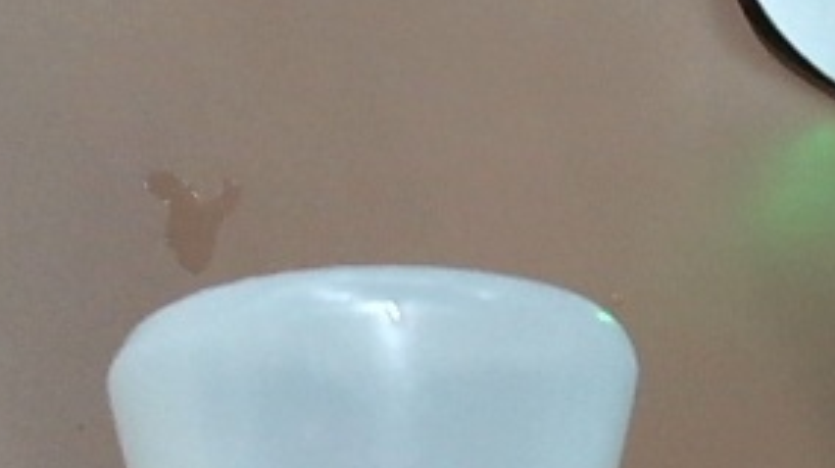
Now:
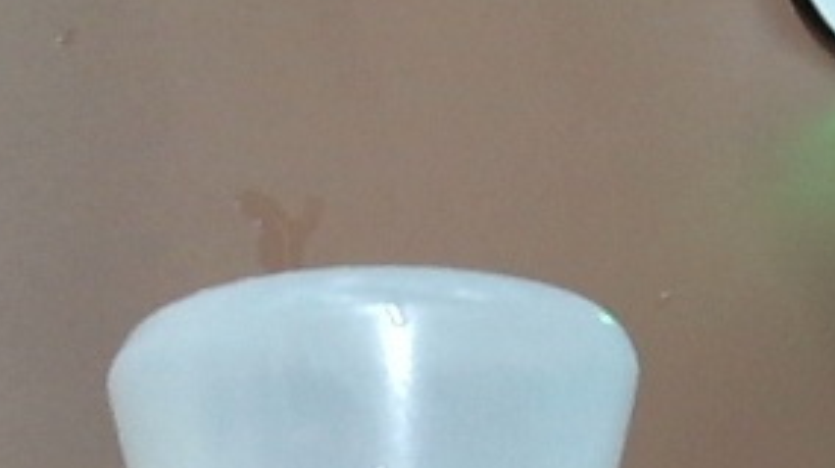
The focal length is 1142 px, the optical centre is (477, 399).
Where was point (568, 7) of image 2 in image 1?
[511, 15]
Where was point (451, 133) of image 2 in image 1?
[382, 128]
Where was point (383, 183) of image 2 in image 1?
[307, 172]
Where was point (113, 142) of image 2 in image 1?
[12, 119]
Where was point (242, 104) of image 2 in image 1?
[156, 89]
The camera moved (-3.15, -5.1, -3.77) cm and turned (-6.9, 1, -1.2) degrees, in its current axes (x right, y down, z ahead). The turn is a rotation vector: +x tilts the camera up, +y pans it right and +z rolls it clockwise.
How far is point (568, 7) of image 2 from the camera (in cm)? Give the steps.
Same point in image 1: (511, 15)
Lens distortion: small
Corrected for the turn = (511, 15) rotated by (6.9, -1, 1.2) degrees = (502, -144)
Parallax in y = -144 − 7 = -151 px
Pixels from centre = -144 − 399 = -543 px
Depth = (focal length × move down − pixels from centre × move ahead) ÷ parallax = (1142 × (-5.1) − (-543) × (-3.77)) ÷ (-151) = (-5824.2 − 2047.11) ÷ (-151) = -7871.31 ÷ (-151) = 52.1 cm
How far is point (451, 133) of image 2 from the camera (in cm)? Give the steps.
Same point in image 1: (382, 128)
Lens distortion: small
Corrected for the turn = (382, 128) rotated by (6.9, -1, 1.2) degrees = (365, -25)
Parallax in y = -25 − 133 = -158 px
Pixels from centre = -25 − 399 = -424 px
Depth = (focal length × move down − pixels from centre × move ahead) ÷ parallax = (1142 × (-5.1) − (-424) × (-3.77)) ÷ (-158) = (-5824.2 − 1598.48) ÷ (-158) = -7422.68 ÷ (-158) = 47.0 cm
